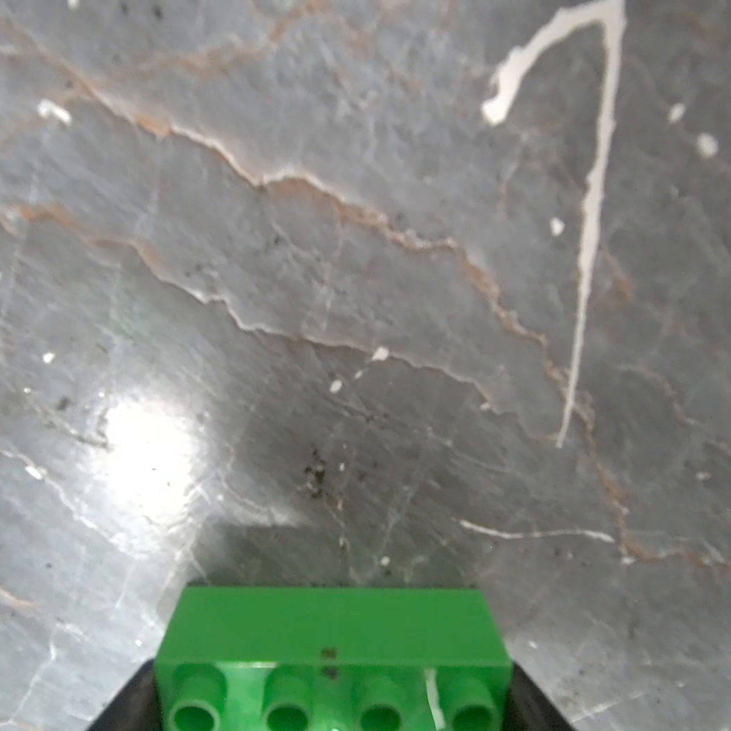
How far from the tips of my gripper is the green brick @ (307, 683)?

Roughly 1.6 cm.

